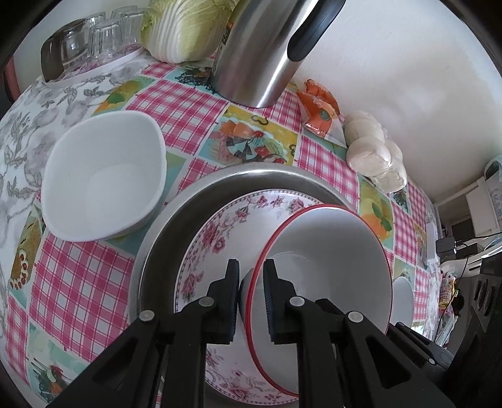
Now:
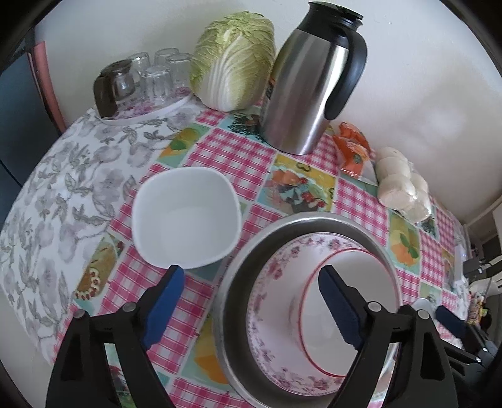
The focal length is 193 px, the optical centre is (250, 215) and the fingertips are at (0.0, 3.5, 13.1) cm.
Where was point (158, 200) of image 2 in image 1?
[77, 157]
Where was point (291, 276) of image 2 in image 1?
[237, 248]
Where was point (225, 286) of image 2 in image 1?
[140, 261]
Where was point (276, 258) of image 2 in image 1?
[214, 223]
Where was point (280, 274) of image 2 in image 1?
[223, 245]
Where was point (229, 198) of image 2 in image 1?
[155, 146]
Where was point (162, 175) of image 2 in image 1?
[81, 125]
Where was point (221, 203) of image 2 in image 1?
[147, 154]
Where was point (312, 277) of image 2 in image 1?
[267, 248]
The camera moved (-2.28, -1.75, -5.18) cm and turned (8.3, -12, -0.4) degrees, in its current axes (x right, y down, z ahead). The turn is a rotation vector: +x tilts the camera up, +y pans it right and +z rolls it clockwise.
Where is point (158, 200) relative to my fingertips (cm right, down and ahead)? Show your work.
Match in image 1: (77, 157)
Lens distortion: too large to triangulate
Depth by eye: about 20.8 cm
Right of the camera: about -10.8 cm
Down from the camera: about -1.8 cm
From the fingertips = (right, down, depth) - fingertips = (-10.8, -1.8, 20.8) - (0.0, 3.5, 13.1) = (-10.8, -5.3, 7.7) cm
If I closed now, would that point be between the fingertips? no
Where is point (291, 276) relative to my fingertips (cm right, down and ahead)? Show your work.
Match in image 1: (237, 248)
Lens distortion: too large to triangulate
Depth by eye: about 20.3 cm
Right of the camera: about 4.5 cm
Down from the camera: about 6.7 cm
From the fingertips = (right, down, depth) - fingertips = (4.5, 6.7, 20.3) - (0.0, 3.5, 13.1) = (4.5, 3.2, 7.2) cm
If I closed now, would that point be between the fingertips? no
